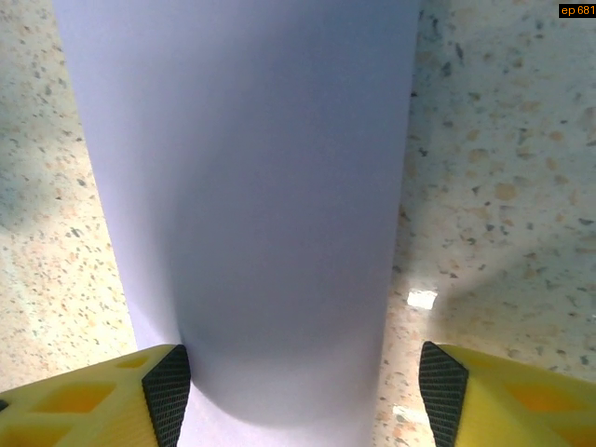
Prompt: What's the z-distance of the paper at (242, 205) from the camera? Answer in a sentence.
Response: Measured from the camera, the paper at (242, 205) is 7.7 centimetres away.

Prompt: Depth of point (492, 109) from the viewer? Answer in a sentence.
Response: The camera sees point (492, 109) at a depth of 7.7 centimetres.

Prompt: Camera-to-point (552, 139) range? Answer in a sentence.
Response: The camera depth at point (552, 139) is 7.4 centimetres.

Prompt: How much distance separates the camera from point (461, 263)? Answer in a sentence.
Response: The depth of point (461, 263) is 9.1 centimetres.

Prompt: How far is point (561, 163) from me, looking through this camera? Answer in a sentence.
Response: The z-distance from the camera to point (561, 163) is 7.5 centimetres.

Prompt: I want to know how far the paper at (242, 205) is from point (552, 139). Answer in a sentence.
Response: The vector from the paper at (242, 205) to point (552, 139) has a length of 6.5 centimetres.

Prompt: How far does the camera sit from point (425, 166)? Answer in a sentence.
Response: The estimated depth of point (425, 166) from the camera is 8.7 centimetres.

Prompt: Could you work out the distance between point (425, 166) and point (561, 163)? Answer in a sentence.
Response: The real-world distance between point (425, 166) and point (561, 163) is approximately 2.7 centimetres.

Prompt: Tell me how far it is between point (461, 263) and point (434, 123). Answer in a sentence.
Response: From point (461, 263) to point (434, 123) it is 3.5 centimetres.

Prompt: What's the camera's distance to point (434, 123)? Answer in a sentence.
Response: Seen from the camera, point (434, 123) lies at a depth of 8.3 centimetres.

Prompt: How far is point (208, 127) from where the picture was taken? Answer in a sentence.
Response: Point (208, 127) appears at a camera distance of 7.2 centimetres.

